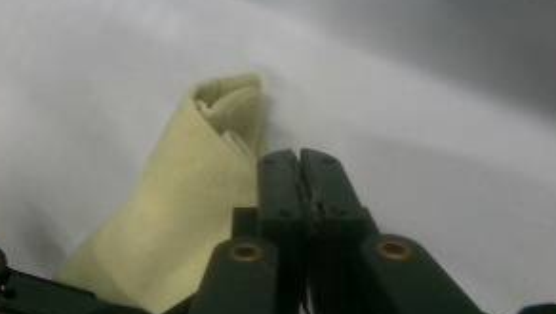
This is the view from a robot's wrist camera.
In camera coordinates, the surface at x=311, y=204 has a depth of 8.0 cm.
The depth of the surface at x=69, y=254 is 16.0 cm.
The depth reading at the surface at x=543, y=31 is 11.2 cm.
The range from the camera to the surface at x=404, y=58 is 12.6 cm.
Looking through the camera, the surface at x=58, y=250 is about 16.3 cm away.
